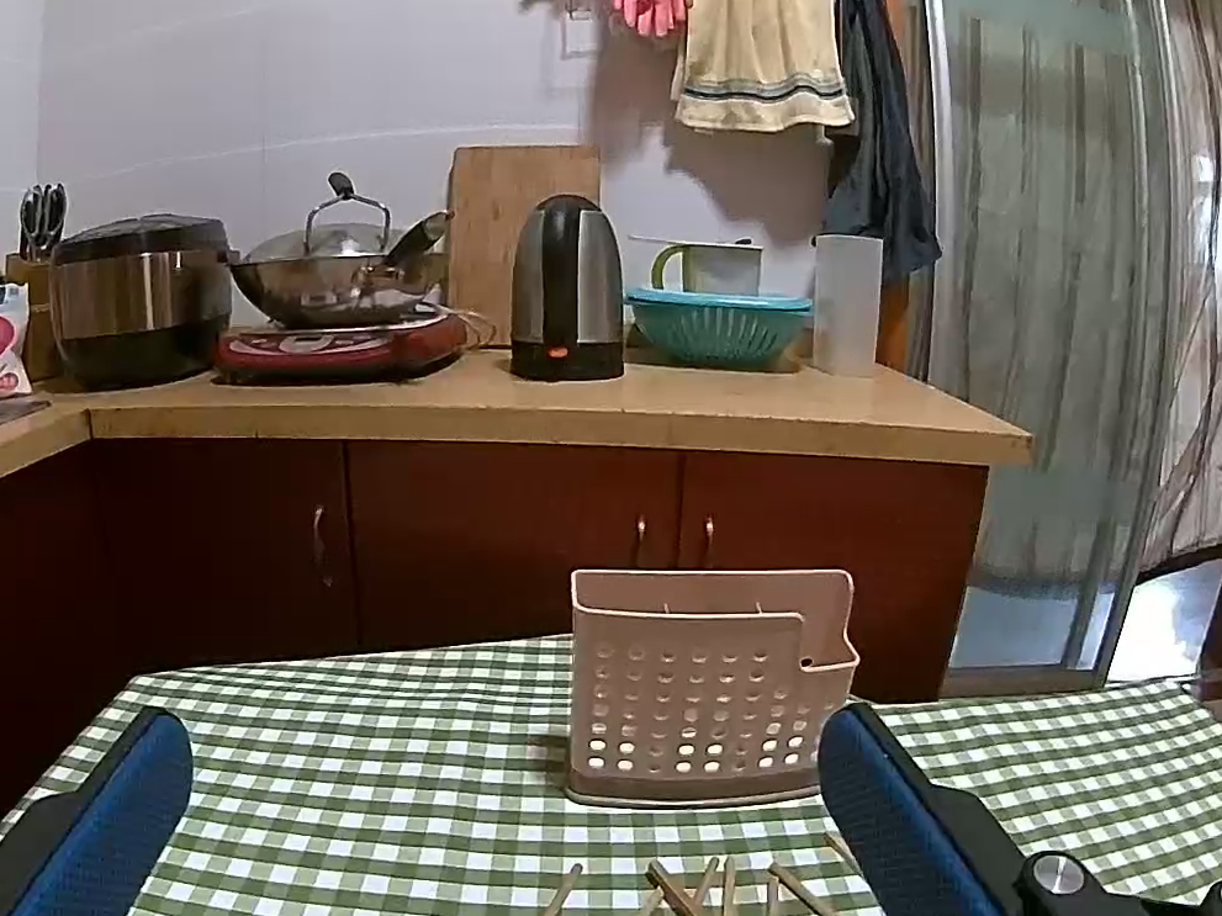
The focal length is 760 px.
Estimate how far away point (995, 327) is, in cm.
142.3
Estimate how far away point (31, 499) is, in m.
0.760
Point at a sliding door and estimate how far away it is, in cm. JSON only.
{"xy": [1064, 263], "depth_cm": 134.2}
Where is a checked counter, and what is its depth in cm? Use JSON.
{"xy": [324, 817], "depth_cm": 45.4}
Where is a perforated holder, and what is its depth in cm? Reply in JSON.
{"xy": [707, 694], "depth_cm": 43.7}
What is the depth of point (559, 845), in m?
0.435
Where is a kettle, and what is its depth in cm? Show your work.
Location: (567, 287)
Endpoints: (511, 287), (623, 287)
Size in pixels = 623 − 511 = 112 px
True size ≈ 14.2 cm
Distance = focal length × true size ÷ size in pixels = 760 × 14.2 ÷ 112 = 96.4 cm
